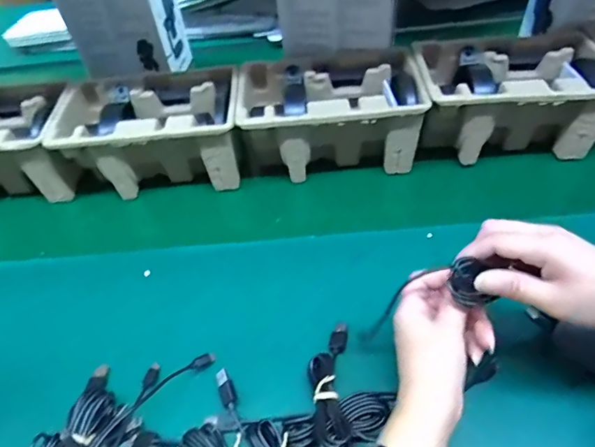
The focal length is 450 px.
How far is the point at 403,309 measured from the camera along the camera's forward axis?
0.353m

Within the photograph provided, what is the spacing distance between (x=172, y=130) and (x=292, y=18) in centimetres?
23.0

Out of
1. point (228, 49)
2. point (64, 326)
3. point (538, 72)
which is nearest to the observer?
point (64, 326)

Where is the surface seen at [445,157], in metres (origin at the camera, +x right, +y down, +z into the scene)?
(0.203, -0.091, 0.622)

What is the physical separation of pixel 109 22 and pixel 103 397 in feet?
1.889

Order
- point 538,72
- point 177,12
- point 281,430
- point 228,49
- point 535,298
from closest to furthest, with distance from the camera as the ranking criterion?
point 535,298 < point 281,430 < point 538,72 < point 177,12 < point 228,49

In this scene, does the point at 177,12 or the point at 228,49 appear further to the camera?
the point at 228,49

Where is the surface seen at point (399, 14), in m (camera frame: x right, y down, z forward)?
(0.224, -0.459, 0.994)

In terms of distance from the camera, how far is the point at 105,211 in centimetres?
61.0

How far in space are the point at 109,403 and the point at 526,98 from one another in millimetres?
527

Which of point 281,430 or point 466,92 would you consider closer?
point 281,430

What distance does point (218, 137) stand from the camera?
531mm

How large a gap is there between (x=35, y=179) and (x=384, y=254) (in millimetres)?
451

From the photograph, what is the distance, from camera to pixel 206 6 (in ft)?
2.915

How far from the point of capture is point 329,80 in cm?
59.1

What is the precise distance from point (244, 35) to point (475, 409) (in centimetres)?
78.3

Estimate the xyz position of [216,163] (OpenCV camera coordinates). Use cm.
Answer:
(-10.1, -7.5, 56.2)

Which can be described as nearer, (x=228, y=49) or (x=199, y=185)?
(x=199, y=185)

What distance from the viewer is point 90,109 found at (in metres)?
0.598

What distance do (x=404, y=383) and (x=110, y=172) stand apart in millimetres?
432

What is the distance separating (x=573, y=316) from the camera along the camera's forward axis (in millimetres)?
313

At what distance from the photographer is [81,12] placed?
707 millimetres

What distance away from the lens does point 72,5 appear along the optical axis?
0.702m
